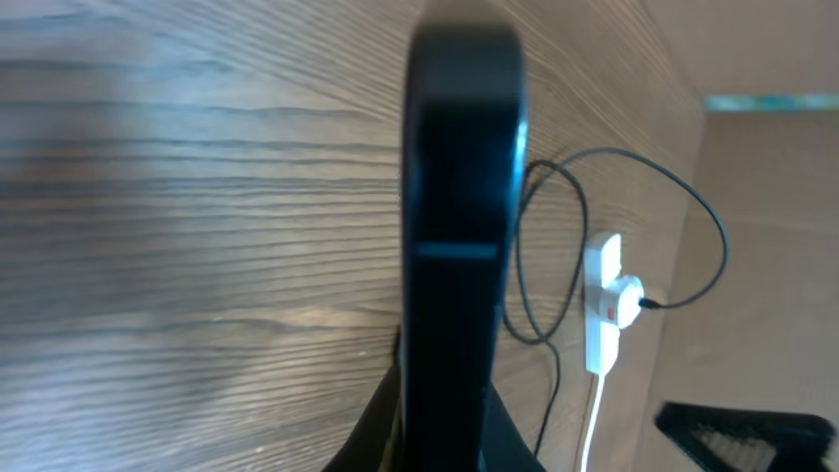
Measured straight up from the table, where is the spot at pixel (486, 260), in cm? roughly 18.6 cm
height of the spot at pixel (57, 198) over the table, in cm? roughly 0.0 cm
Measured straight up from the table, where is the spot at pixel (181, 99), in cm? roughly 0.0 cm
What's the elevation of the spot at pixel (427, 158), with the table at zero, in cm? roughly 18.3 cm
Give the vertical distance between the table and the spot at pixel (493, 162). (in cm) roughly 18.7 cm
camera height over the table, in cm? roughly 21.2 cm
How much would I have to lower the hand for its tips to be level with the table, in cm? roughly 15.2 cm
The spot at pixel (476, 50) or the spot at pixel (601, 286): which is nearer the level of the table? the spot at pixel (601, 286)
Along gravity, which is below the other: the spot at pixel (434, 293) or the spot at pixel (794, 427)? the spot at pixel (434, 293)
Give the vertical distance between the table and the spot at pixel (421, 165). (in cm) roughly 18.2 cm
